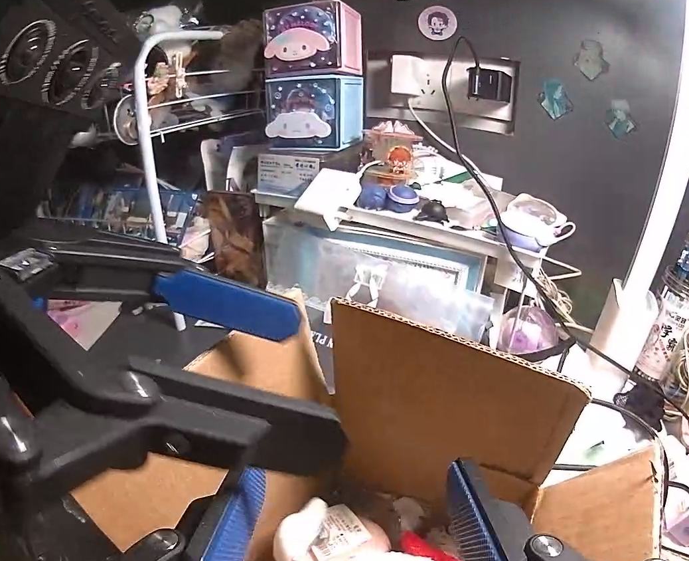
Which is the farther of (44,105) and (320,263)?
(320,263)

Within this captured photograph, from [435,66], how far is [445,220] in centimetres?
24.9

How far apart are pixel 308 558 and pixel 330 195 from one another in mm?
318

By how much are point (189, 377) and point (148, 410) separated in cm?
1.3

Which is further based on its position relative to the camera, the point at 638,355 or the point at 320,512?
the point at 638,355

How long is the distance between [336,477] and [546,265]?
38.8cm

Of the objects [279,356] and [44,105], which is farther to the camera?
[279,356]

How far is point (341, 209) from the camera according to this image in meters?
0.408

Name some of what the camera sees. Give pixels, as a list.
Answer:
- clear bag (331, 538)

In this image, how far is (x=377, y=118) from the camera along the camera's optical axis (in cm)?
54.4

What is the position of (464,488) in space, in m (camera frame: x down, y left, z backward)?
(0.054, -0.032, -0.094)

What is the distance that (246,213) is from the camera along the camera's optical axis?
1.642ft

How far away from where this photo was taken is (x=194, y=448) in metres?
0.072

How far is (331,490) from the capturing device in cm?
26.0

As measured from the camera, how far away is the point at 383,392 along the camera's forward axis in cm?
21.1

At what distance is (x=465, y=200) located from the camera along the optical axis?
41.2 cm

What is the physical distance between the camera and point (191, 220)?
0.506 metres

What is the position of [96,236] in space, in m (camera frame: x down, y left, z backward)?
(-0.023, 0.101, -0.146)
